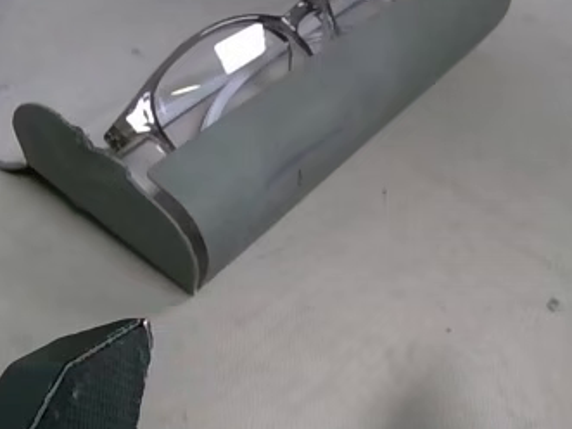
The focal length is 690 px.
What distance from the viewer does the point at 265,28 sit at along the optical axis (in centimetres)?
19.5

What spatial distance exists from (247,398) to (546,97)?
149mm

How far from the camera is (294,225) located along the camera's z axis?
0.176m

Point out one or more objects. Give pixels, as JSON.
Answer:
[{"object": "clear-framed glasses", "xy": [254, 45]}]

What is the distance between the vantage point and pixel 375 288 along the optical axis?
0.162 m

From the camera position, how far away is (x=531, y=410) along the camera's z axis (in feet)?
0.453

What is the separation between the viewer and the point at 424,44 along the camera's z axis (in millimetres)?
206

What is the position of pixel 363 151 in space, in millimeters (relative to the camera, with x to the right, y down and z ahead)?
(23, -18, 200)

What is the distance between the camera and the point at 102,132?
19.3 cm

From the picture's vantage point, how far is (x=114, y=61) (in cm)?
22.3

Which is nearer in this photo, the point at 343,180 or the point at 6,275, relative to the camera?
the point at 6,275

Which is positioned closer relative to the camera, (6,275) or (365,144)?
(6,275)

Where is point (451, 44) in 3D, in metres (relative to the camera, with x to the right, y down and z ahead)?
(0.053, -0.054, 0.219)

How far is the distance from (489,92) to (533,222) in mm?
61

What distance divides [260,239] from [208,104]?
3.7cm

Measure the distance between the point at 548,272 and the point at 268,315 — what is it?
0.072 m

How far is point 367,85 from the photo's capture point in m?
0.187

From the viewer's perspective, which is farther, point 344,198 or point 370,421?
point 344,198
